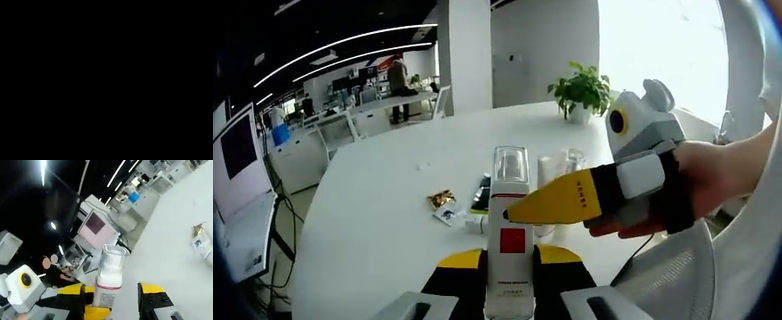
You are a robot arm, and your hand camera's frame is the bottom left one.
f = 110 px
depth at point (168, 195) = 82 cm
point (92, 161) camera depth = 300 cm
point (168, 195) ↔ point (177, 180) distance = 145 cm
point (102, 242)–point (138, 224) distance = 338 cm
